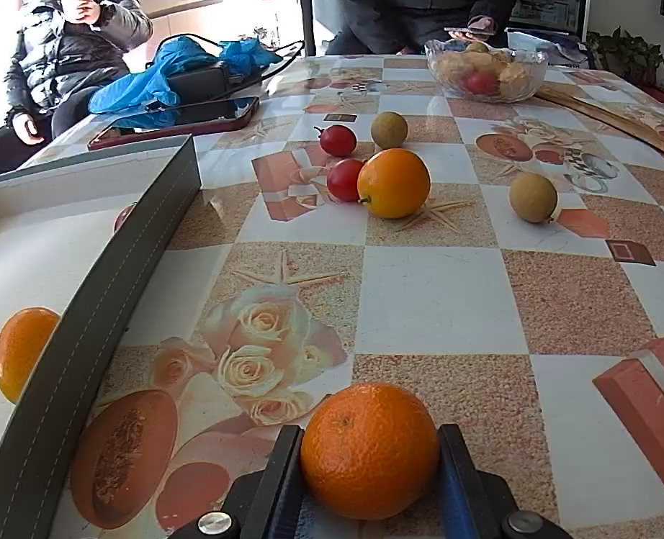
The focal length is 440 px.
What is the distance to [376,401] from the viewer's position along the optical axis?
0.334 feet

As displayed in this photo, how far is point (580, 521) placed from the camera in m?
0.10

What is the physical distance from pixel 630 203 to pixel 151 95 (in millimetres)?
465

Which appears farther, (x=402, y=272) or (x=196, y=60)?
(x=196, y=60)

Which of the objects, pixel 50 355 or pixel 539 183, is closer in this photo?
pixel 50 355

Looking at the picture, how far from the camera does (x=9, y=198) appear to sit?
274mm

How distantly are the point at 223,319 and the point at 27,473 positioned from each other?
9.6 cm

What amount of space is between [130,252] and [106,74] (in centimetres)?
131.8

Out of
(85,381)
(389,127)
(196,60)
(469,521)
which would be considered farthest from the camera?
(196,60)

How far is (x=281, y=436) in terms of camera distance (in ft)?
0.35

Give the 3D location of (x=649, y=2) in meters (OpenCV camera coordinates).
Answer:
(1.456, -1.373, 1.433)

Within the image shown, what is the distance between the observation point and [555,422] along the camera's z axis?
122mm

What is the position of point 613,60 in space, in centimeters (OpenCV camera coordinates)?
(131.3, -107.3, 166.1)

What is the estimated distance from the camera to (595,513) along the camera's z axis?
0.10 meters

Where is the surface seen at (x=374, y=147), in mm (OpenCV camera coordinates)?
(28, -85, 299)

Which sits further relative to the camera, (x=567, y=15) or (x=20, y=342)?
(x=567, y=15)

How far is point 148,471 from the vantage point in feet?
0.39

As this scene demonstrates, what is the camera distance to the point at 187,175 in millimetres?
245

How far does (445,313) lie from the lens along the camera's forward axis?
16.6 cm

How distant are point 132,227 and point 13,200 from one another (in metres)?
0.19

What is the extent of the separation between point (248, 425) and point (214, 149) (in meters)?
0.25

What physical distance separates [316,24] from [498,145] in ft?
4.48

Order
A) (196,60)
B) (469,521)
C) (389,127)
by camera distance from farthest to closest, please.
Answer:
(196,60), (389,127), (469,521)
